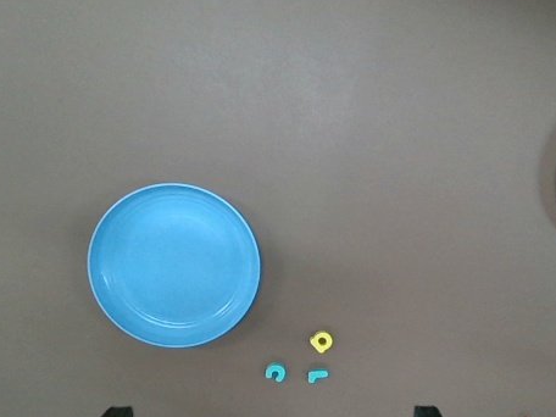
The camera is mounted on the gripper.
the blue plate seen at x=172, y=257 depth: 56.9 cm
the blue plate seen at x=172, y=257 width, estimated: 19.8 cm
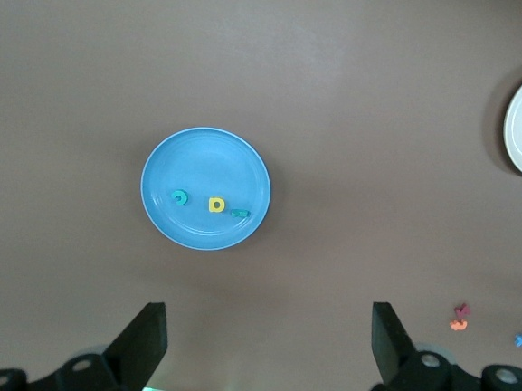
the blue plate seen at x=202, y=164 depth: 55.4 cm
